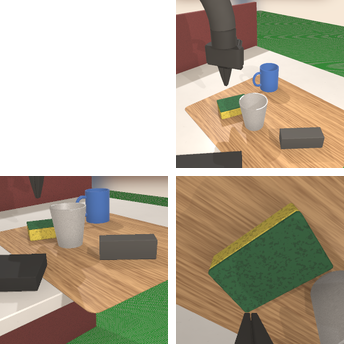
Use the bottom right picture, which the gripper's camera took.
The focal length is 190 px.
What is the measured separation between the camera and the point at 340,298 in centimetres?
19.9

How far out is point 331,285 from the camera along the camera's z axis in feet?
0.736

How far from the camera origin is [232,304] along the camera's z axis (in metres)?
0.264

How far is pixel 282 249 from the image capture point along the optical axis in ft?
0.613

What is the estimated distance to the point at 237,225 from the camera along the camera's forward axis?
0.694 ft

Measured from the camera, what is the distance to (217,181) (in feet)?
0.620
